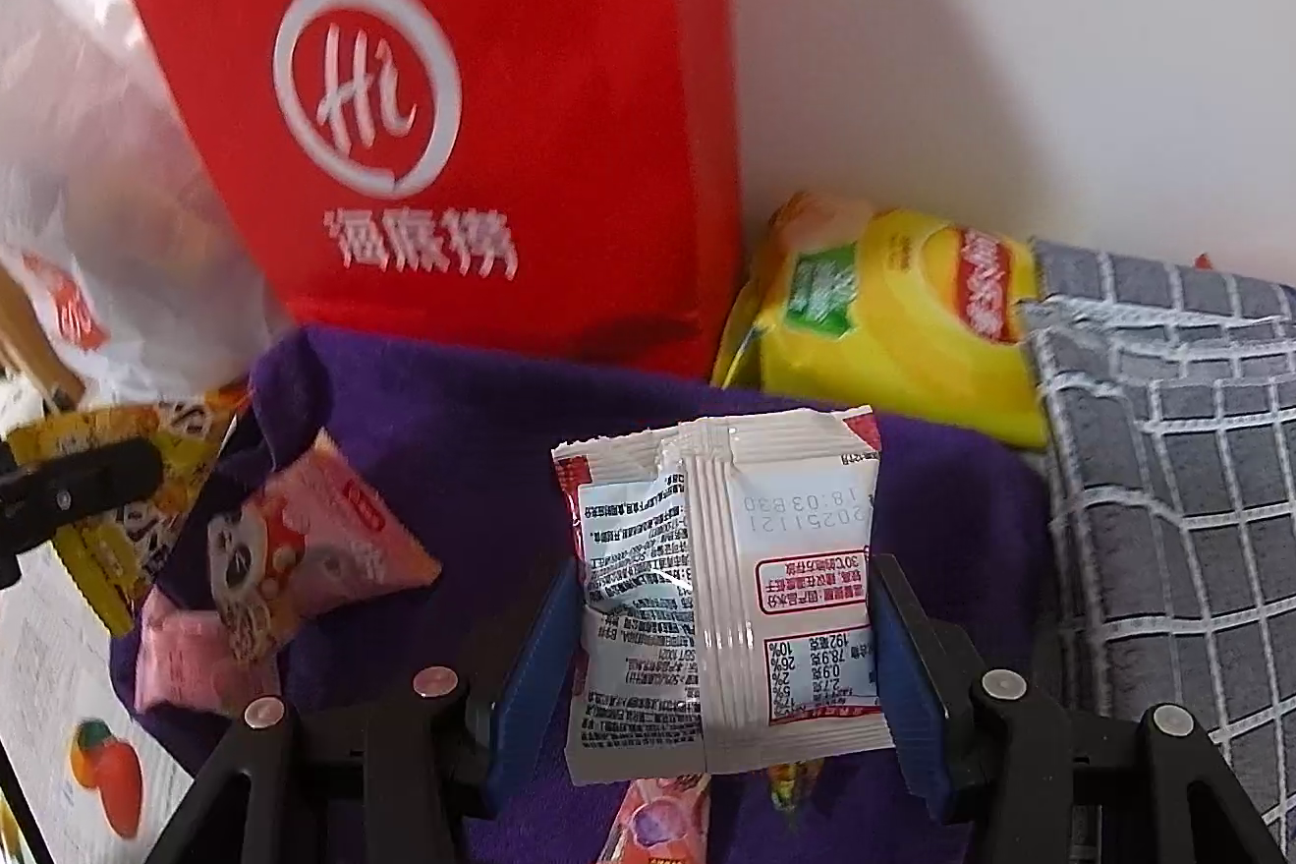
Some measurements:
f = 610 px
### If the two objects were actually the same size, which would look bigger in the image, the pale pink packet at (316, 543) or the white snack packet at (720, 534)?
the white snack packet

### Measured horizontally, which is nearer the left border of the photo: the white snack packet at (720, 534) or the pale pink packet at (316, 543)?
the pale pink packet

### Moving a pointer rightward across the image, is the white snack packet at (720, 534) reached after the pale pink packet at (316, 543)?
yes

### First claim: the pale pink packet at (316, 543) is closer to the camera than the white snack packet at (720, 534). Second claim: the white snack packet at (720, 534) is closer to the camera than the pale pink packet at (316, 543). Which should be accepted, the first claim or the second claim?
the second claim

